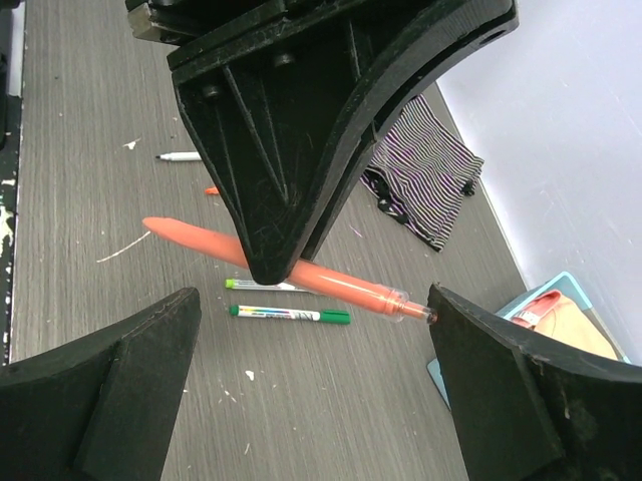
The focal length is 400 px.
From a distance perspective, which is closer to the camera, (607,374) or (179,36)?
(607,374)

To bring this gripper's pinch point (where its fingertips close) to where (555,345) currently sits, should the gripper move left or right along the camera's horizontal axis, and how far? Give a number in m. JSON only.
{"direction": "right", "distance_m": 0.056}

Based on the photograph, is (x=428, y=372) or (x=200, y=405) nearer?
(x=200, y=405)

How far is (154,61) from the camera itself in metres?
0.499

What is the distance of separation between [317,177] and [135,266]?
0.310 meters

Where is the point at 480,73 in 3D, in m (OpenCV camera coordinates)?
(0.327, -0.339, 0.773)

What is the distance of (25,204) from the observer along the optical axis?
1.162ft

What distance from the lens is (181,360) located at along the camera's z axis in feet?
0.421

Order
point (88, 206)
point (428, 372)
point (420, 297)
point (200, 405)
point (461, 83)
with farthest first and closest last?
1. point (461, 83)
2. point (420, 297)
3. point (428, 372)
4. point (88, 206)
5. point (200, 405)

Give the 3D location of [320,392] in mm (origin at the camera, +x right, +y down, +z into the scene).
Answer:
(5, 153, 410)

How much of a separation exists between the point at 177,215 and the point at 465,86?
2.174 feet

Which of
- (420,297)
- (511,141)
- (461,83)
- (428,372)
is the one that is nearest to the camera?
(428,372)

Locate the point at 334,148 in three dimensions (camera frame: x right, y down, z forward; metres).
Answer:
(0.006, -0.028, 0.115)

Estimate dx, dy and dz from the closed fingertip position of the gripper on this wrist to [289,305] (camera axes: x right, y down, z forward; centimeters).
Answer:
(-2.7, 4.9, 28.8)

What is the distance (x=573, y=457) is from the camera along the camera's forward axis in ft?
0.218

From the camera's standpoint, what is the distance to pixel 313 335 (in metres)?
0.435

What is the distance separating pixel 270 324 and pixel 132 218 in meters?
0.177

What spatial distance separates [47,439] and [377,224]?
515 millimetres

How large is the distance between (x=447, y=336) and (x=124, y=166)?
1.302 feet

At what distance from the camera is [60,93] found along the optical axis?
0.418 metres

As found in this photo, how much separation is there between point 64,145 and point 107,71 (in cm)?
12.2

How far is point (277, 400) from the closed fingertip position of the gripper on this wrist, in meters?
0.273

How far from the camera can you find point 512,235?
27.80 inches

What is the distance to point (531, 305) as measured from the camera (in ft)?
1.749

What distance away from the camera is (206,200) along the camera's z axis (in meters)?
0.445

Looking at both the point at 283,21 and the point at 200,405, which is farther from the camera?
the point at 200,405

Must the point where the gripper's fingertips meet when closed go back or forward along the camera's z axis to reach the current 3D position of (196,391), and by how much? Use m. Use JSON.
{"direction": "forward", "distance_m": 0.205}
